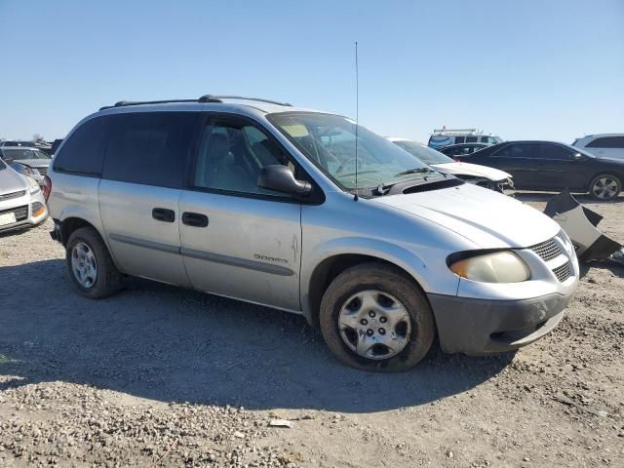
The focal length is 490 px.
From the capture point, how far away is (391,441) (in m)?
2.62

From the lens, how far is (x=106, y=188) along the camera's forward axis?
14.8 ft

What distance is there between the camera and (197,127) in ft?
13.4

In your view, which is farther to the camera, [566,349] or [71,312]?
[71,312]

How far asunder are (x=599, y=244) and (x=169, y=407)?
500cm

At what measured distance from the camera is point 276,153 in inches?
145

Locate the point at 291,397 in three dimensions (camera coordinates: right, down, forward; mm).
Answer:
(-133, 1033, 3076)

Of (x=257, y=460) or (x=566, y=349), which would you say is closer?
(x=257, y=460)

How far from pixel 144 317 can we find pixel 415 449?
2.81 m

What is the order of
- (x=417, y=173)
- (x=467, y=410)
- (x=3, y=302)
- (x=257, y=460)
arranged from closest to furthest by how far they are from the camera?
(x=257, y=460) < (x=467, y=410) < (x=417, y=173) < (x=3, y=302)

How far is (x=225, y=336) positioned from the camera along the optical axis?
3980 millimetres

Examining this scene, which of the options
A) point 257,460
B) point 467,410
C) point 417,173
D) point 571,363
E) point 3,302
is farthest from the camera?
point 3,302

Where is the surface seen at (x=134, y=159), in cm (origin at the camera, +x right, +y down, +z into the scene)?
(-162, -68, 443)

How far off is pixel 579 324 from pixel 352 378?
2.16 meters

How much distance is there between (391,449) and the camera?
2.55 meters

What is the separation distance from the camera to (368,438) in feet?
8.65

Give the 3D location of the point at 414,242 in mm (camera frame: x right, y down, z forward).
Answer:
(645, 52, 3051)

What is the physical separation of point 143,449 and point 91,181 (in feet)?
9.70

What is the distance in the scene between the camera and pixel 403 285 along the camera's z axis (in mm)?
3137

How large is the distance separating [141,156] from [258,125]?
50.5 inches

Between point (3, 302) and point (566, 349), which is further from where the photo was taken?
point (3, 302)

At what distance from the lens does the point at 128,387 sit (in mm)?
3205

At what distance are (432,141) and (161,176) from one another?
85.6ft
